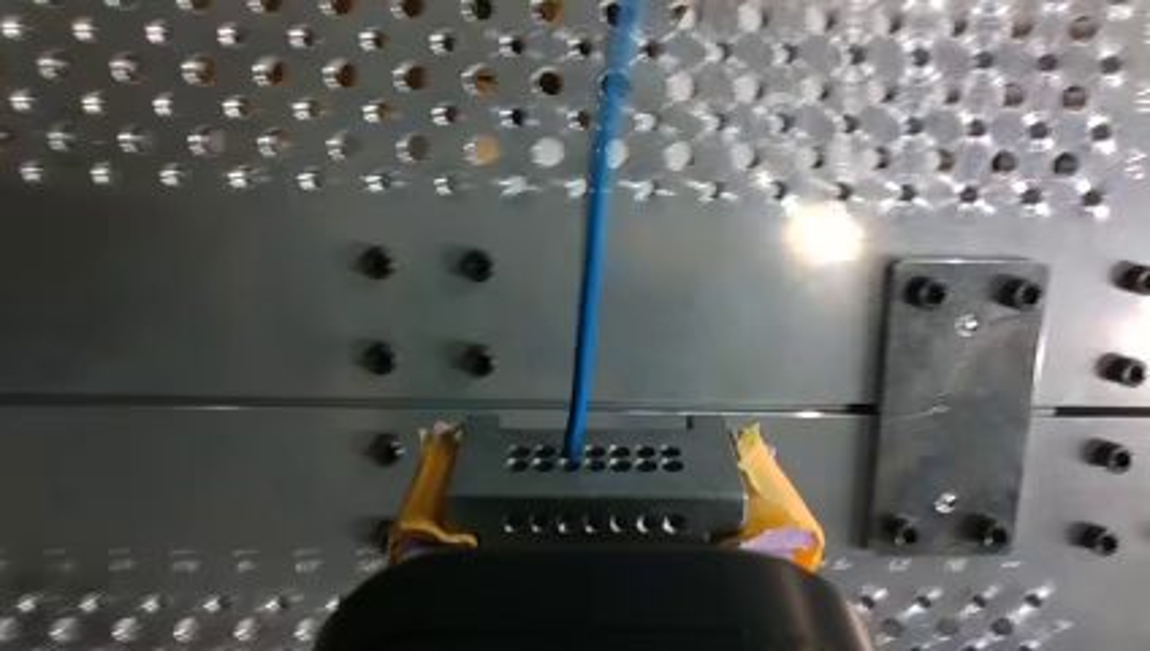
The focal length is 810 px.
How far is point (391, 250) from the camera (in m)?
0.250
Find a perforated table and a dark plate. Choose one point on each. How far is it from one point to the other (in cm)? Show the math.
Perforated table: pixel (204, 310), depth ≈ 25.1 cm
Dark plate: pixel (958, 400), depth ≈ 26.4 cm
Gap in the image plane ≈ 23.9 cm
Depth gap = 26.4 - 25.1 = 1.3 cm
Straight-line distance = √(gap in the image plane² + depth gap²) = √(23.9² + 1.3²) = 23.9 cm
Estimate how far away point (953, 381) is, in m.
0.262
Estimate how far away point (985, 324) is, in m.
0.259
